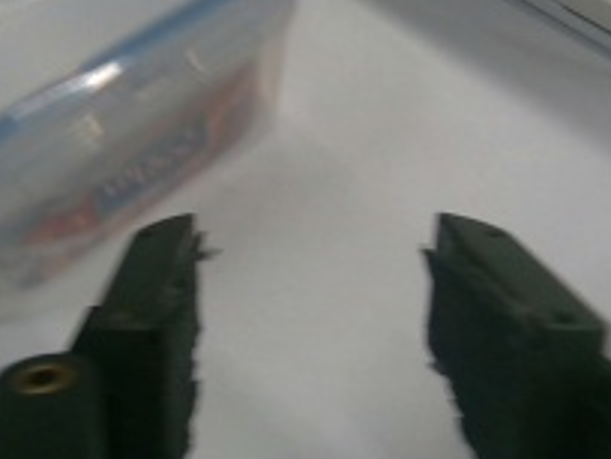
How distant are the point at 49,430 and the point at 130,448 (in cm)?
1.7

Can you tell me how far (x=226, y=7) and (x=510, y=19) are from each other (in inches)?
5.02

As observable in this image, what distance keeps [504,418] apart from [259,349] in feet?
0.31

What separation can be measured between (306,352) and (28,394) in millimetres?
111

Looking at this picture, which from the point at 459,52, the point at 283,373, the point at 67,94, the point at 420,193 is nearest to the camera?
the point at 67,94

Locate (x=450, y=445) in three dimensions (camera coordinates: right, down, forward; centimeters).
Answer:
(3.5, 5.3, 16.2)

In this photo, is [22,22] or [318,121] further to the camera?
[318,121]

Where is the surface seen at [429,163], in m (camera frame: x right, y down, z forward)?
(0.038, -0.020, 0.203)

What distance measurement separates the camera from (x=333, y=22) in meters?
0.23

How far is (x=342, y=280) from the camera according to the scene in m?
0.18

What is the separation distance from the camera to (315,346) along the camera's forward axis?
0.561 feet

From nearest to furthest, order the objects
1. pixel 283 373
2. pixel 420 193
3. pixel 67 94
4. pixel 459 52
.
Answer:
pixel 67 94
pixel 283 373
pixel 420 193
pixel 459 52

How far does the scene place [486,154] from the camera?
0.679 ft

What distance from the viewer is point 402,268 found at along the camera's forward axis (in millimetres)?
185

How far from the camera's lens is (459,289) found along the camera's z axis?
92mm

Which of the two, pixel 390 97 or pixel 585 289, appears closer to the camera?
pixel 585 289

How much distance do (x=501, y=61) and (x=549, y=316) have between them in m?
0.17

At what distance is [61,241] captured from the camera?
173 millimetres

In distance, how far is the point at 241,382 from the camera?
0.16m

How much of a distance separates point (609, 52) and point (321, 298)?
0.14m

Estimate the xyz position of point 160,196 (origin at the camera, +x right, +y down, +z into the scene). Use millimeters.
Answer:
(-42, -10, 187)

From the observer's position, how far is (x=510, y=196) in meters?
0.20
